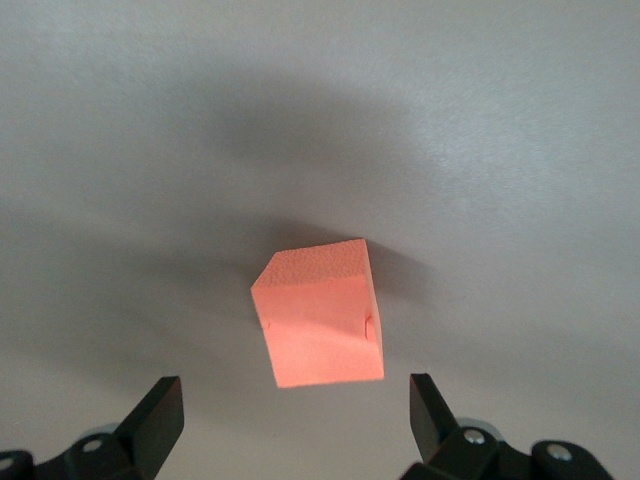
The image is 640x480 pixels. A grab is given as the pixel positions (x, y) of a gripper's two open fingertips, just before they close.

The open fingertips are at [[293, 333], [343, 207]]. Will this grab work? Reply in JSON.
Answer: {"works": false, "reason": "finger_hits_object"}

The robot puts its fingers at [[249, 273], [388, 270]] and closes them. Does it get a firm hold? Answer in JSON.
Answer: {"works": true}

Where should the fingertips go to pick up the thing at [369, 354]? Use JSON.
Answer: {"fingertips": [[247, 275], [390, 272]]}

